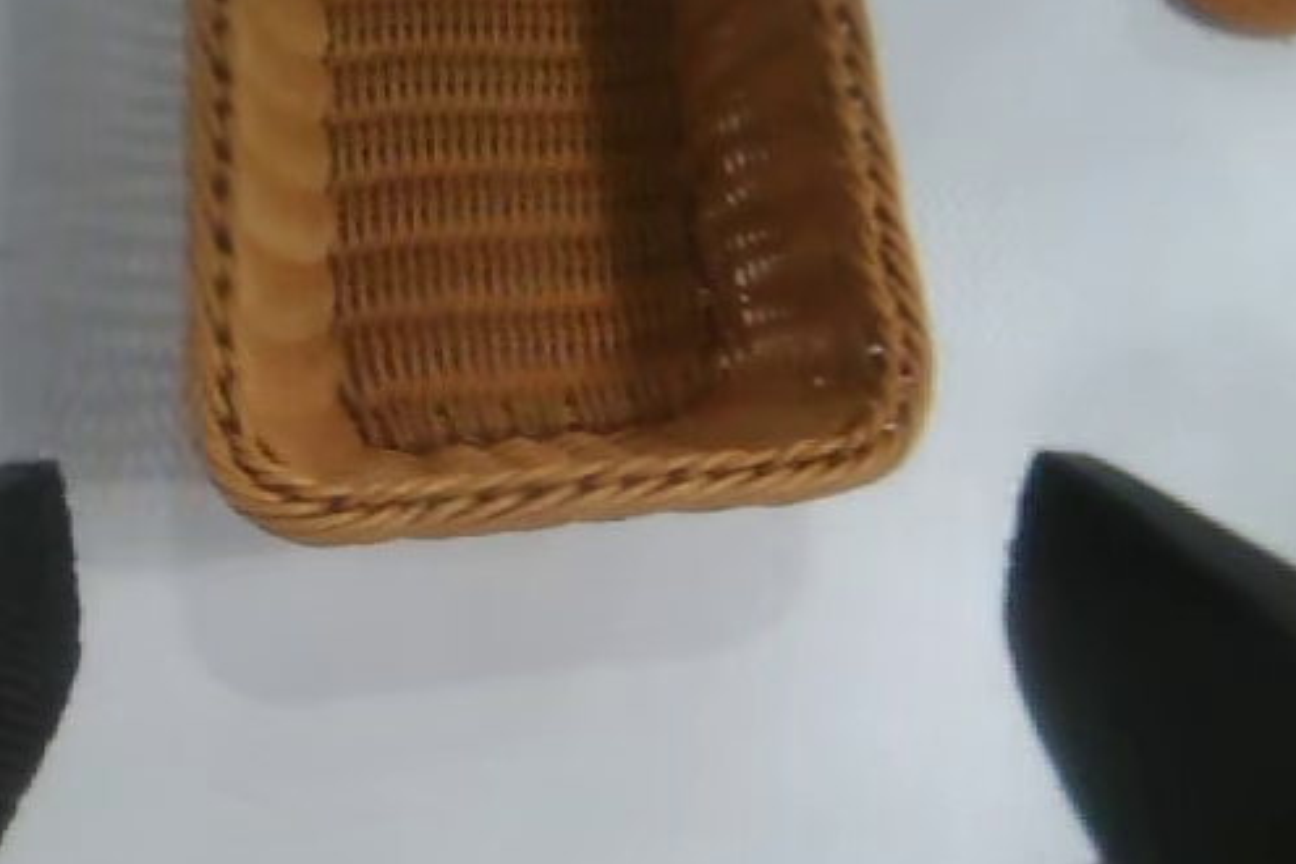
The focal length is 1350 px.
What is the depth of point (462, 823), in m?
0.39
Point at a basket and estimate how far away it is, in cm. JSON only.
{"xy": [551, 242], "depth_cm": 42.5}
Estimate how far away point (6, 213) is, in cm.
42.0
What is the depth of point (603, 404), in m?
0.41
